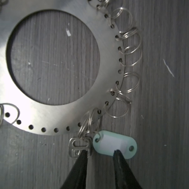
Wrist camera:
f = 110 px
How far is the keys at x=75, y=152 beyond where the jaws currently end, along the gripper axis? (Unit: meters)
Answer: 0.011 meters.
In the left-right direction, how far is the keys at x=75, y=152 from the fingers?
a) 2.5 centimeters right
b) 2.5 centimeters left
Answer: b
